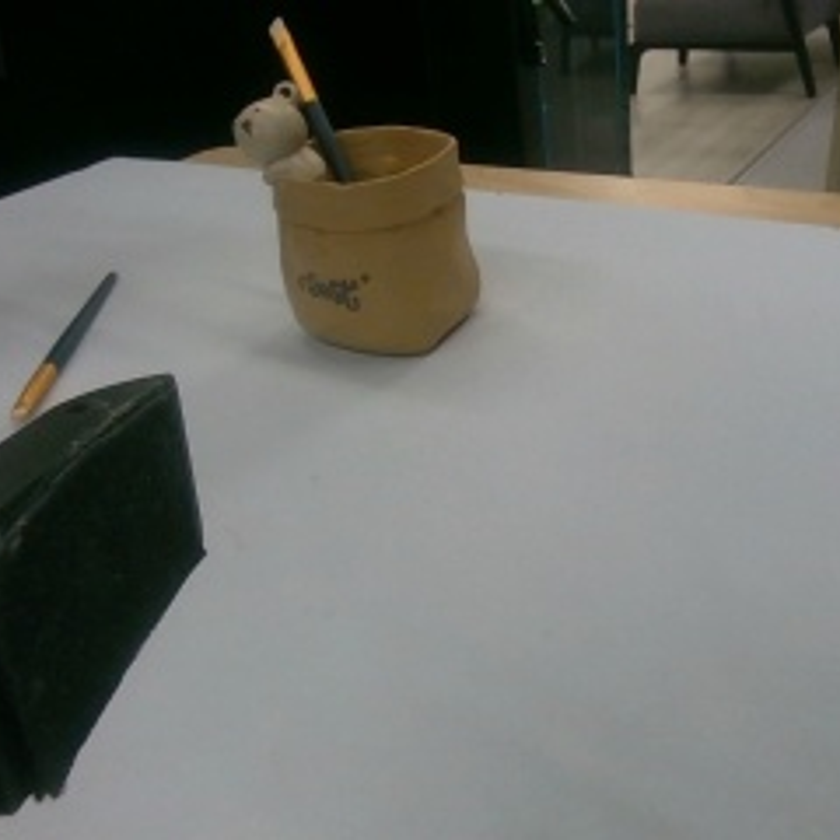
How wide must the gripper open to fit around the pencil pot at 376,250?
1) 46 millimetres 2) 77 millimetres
2

